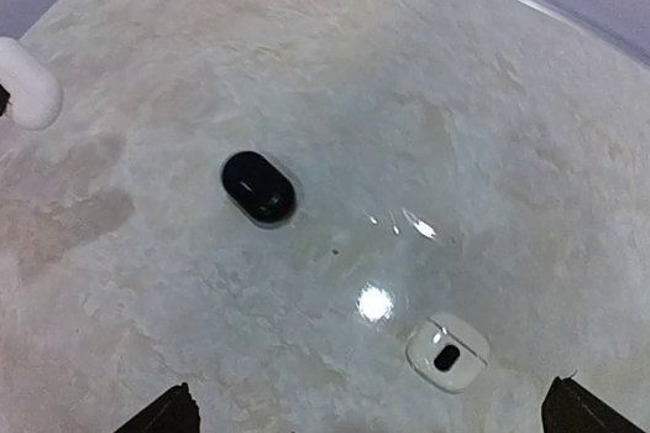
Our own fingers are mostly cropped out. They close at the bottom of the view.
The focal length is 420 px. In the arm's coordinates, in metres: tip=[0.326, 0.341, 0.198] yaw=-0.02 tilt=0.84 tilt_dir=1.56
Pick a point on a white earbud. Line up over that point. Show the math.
White earbud: at (33, 87)
Spot straight below the gripper: (375, 386)
Offset right in the picture ≈ -0.192 m
Offset up in the picture ≈ 0.147 m
Picture right, in the arm's axes = (cos(yaw), sin(yaw)) = (cos(-0.02), sin(-0.02)) = (1.000, -0.020)
Picture up, in the arm's axes = (-sin(yaw), cos(yaw)) = (0.020, 1.000)
Move = offset right × picture right + offset up × picture up = -0.192 × (1.000, -0.020) + 0.147 × (0.020, 1.000) = (-0.189, 0.151) m
New position = tip + move = (0.326, 0.341) + (-0.189, 0.151) = (0.137, 0.492) m
Distance to move = √((-0.189)² + 0.151²) = 0.242 m
Lined up to begin with (within 0.02 m)? 0.242 ≥ 0.02, so no
